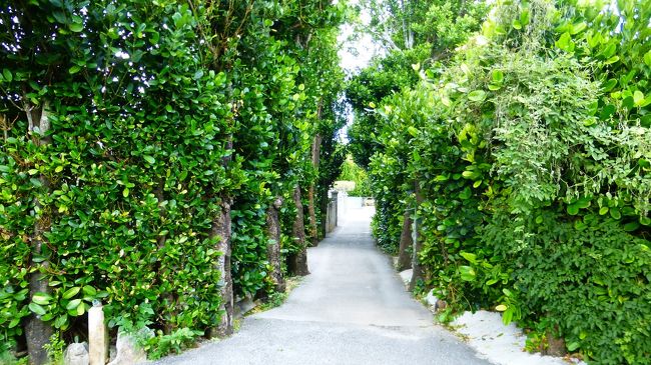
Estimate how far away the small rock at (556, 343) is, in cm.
400.8
